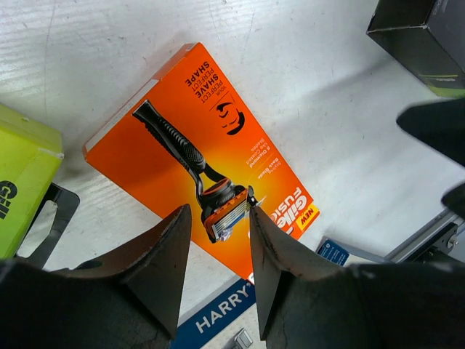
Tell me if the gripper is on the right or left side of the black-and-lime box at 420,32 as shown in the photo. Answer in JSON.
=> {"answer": "left"}
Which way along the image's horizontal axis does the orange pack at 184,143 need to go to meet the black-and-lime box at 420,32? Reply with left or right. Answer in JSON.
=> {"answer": "right"}
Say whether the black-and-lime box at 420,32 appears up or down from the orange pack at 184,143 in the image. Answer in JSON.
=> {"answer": "up"}
